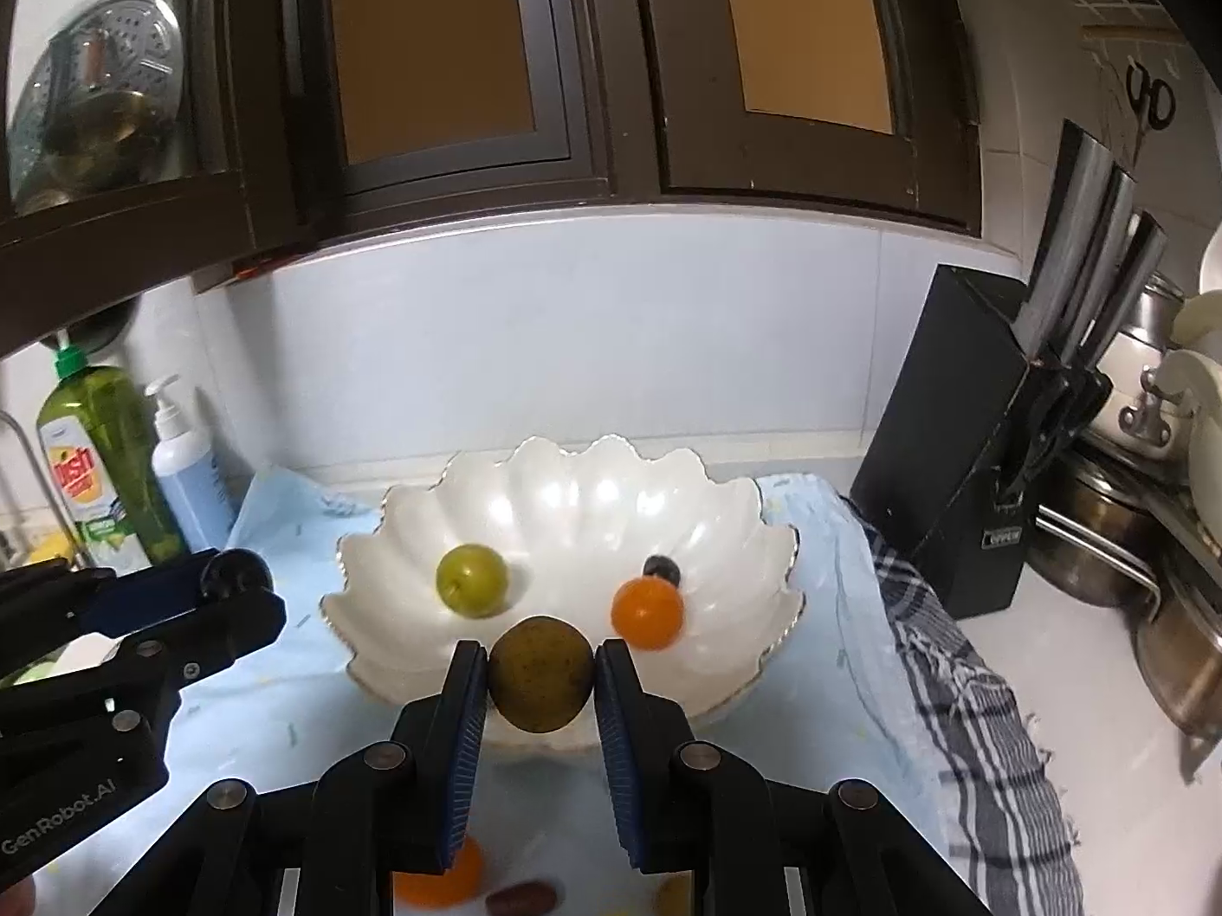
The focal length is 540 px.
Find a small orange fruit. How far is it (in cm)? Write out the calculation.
Position in the image: (647, 612)
Edges: (647, 576), (647, 649)
Apparent span = 649 - 576 = 73 px
Real span ≈ 4.4 cm
Depth = focal length × real span / apparent span = 540 × 4.4 / 73 = 32.5 cm
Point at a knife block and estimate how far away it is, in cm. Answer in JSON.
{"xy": [966, 452], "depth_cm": 25.1}
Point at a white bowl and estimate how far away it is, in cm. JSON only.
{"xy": [576, 504], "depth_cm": 41.9}
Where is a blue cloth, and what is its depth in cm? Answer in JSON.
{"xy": [836, 694], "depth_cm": 26.4}
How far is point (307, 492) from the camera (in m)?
0.46
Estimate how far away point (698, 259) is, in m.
0.36
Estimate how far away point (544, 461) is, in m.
0.42
